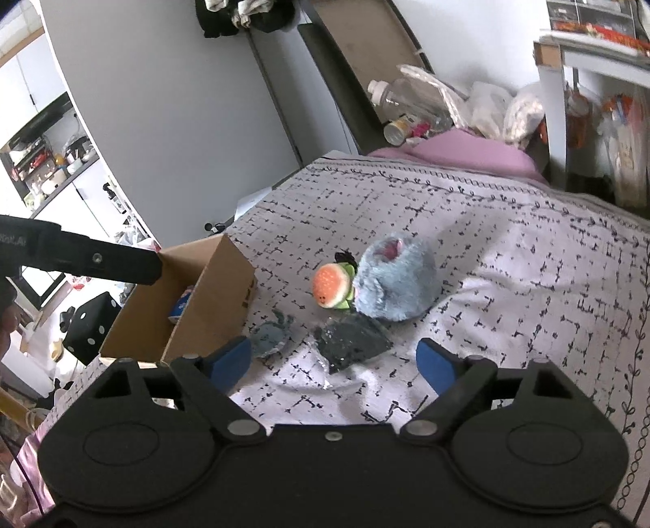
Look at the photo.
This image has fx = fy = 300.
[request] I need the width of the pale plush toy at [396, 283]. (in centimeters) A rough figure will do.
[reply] Looks like 8 cm.
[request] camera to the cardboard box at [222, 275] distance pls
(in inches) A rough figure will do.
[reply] Maybe 14 in.
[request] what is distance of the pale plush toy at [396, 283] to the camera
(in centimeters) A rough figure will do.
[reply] Looks like 29 cm.
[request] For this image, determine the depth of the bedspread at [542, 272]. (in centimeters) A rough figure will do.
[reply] Around 28 cm.
